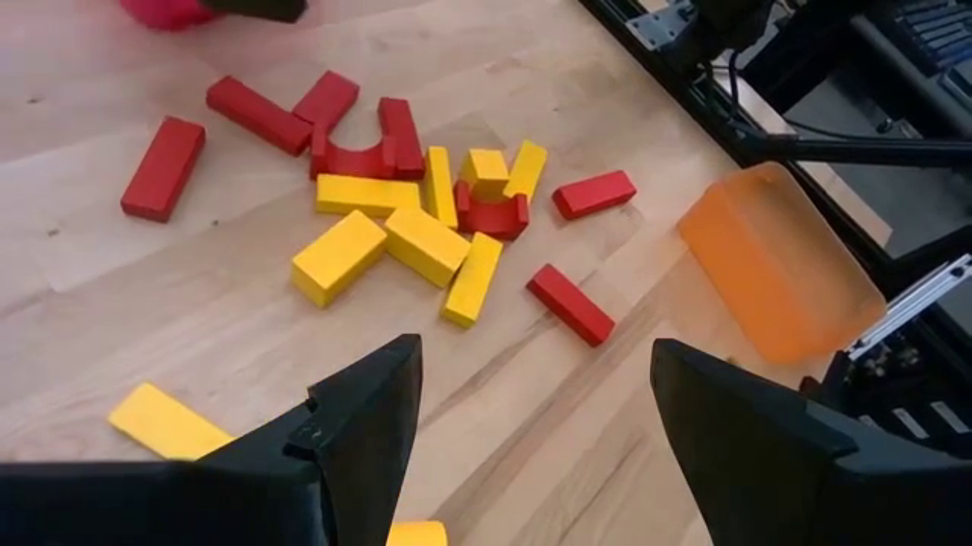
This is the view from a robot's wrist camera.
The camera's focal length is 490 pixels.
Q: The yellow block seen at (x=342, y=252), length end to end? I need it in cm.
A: 6.6 centimeters
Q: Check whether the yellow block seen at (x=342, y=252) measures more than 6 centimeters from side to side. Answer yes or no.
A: no
